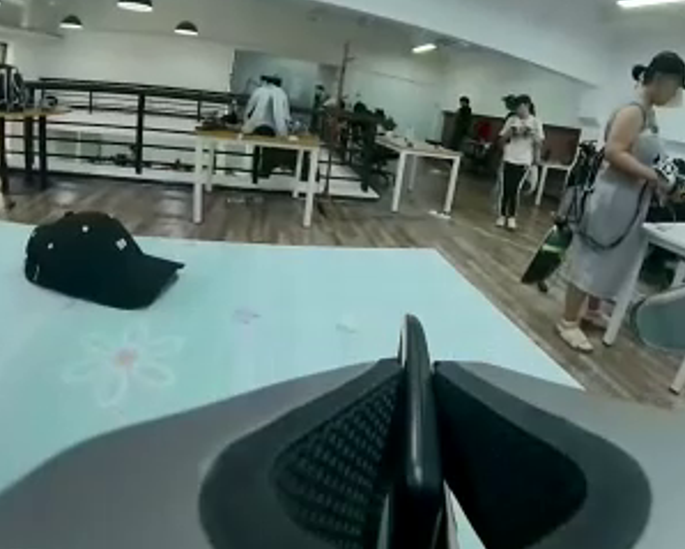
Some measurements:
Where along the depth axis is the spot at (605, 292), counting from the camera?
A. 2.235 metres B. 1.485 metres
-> B
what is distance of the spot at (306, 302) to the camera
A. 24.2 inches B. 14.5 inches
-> A
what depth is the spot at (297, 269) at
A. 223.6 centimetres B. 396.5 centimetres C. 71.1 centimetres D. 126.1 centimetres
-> C
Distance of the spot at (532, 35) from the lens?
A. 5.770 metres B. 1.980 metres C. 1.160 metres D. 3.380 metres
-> D
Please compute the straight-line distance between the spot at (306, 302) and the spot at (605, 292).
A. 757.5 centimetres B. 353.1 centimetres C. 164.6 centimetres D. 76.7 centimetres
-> C
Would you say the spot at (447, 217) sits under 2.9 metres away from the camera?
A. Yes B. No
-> B
